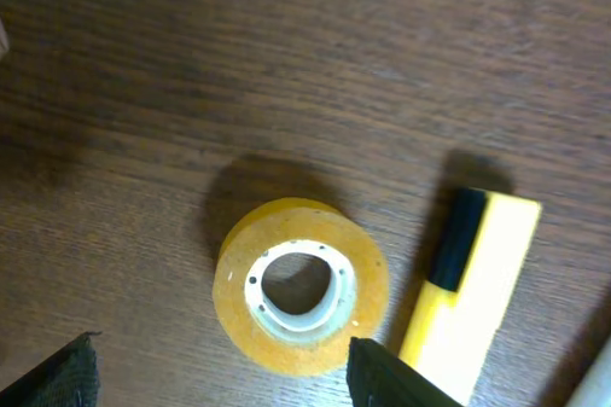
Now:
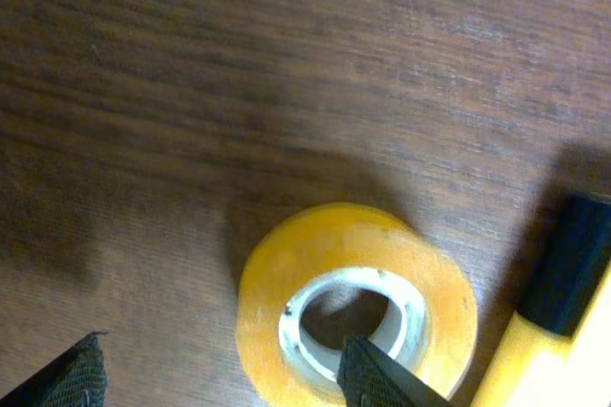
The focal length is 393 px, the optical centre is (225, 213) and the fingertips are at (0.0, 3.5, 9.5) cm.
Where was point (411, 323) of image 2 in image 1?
[343, 283]
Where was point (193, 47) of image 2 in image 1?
[180, 85]
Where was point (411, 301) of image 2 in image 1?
[343, 267]
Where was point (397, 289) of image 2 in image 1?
[332, 257]
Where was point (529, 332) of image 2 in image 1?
[434, 292]
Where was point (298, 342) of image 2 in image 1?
[262, 303]
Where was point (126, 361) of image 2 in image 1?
[126, 326]
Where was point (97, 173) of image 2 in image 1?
[107, 179]
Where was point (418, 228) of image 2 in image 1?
[350, 216]
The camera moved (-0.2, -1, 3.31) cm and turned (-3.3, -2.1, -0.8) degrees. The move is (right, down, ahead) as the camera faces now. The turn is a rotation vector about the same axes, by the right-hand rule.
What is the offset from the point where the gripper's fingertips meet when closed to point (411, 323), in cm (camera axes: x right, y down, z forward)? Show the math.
Same point in image 1: (343, 283)
Lens distortion: small
With the camera's turn undone = (343, 283) rotated by (3.3, 2.1, 0.8) degrees = (357, 262)
Parallax in y = 262 - 323 = -61 px
Pixels from centre = 262 - 213 = 49 px
Depth = (focal length × move down - pixels from centre × move ahead) / parallax = (393 × (-1) - 49 × 3.31) / (-61) = (-393 - 162.19) / (-61) = -555.19 / (-61) = 9.1 cm
Right of the camera = (x - centre x) × depth / focal length = (411 - 225) × 9.1 / 393 = 4.3 cm
Down from the camera = (y - centre y) × depth / focal length = (323 - 213) × 9.1 / 393 = 2.5 cm
Offset = (right, down, depth) - fingertips = (4.3, 2.5, 9.1) - (0.0, 3.5, 9.5) = (4.3, -1.0, -0.4) cm
Between the fingers? maybe
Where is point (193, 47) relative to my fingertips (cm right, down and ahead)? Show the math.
Same point in image 1: (180, 85)
Lens distortion: small
With the camera's turn undone = (180, 85) rotated by (3.3, 2.1, 0.8) degrees = (196, 59)
Parallax in y = 59 - 47 = 12 px
Pixels from centre = 59 - 213 = -154 px
Depth = (focal length × move down - pixels from centre × move ahead) / parallax = (393 × (-1) - (-154) × 3.31) / 12 = (-393 - (-509.74)) / 12 = 116.74 / 12 = 9.7 cm
Right of the camera = (x - centre x) × depth / focal length = (193 - 225) × 9.7 / 393 = -0.8 cm
Down from the camera = (y - centre y) × depth / focal length = (47 - 213) × 9.7 / 393 = -4.1 cm
Offset = (right, down, depth) - fingertips = (-0.8, -4.1, 9.7) - (0.0, 3.5, 9.5) = (-0.8, -7.6, 0.2) cm
Between the fingers? no
